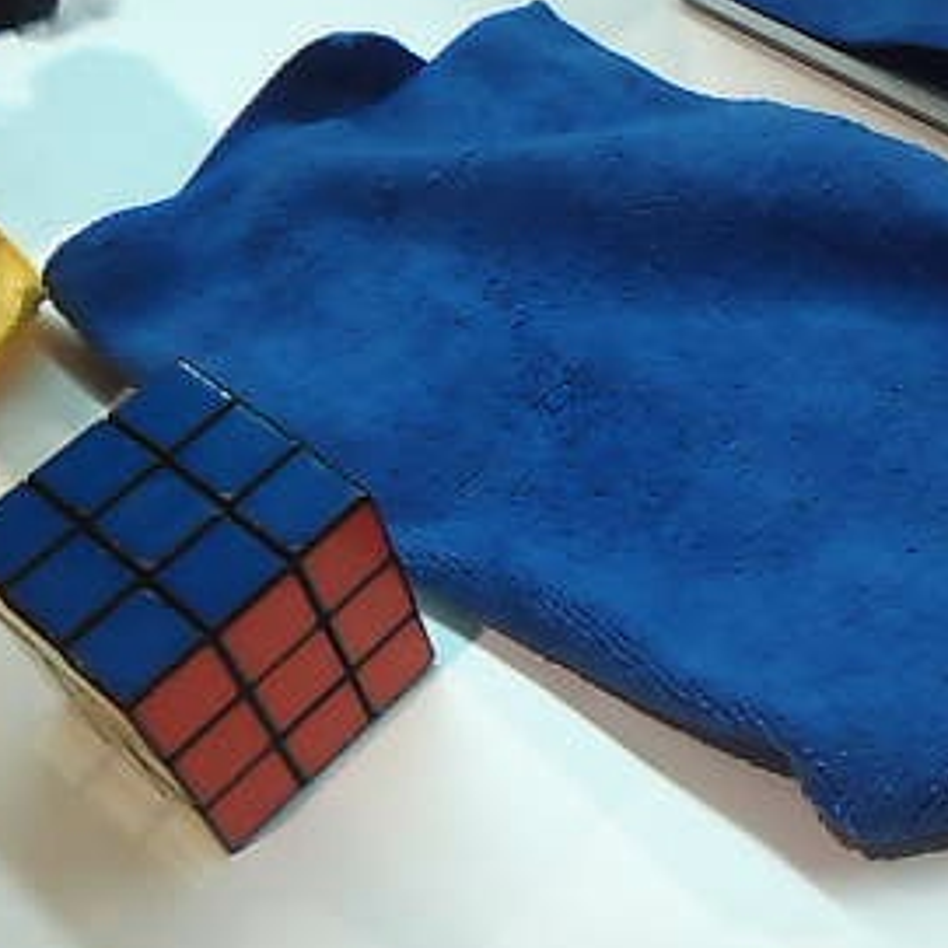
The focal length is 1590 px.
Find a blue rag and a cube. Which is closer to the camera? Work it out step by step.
Blue rag: pixel (883, 467), depth: about 33.6 cm
Cube: pixel (197, 571), depth: about 27.8 cm
Comparison: 27.8 < 33.6
Closer to the camera: cube
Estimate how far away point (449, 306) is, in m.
0.37
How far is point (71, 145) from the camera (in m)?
0.45
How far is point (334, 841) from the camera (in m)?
0.31
